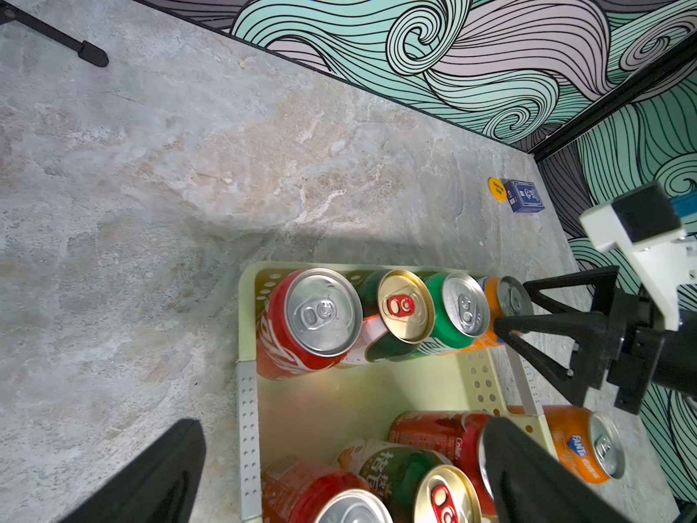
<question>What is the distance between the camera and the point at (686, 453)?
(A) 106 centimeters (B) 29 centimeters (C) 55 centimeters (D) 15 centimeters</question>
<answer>C</answer>
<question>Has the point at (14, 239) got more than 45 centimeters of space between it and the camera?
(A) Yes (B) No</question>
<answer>B</answer>
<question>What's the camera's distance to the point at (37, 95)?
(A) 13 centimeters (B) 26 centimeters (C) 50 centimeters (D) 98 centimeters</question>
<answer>B</answer>
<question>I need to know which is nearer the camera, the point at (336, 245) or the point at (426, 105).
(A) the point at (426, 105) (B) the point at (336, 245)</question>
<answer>B</answer>
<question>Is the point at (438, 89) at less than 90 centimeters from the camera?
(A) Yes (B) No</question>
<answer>A</answer>
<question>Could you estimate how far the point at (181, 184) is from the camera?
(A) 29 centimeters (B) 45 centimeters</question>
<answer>A</answer>
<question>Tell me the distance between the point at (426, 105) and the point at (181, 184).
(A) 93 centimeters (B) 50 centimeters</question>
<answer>B</answer>
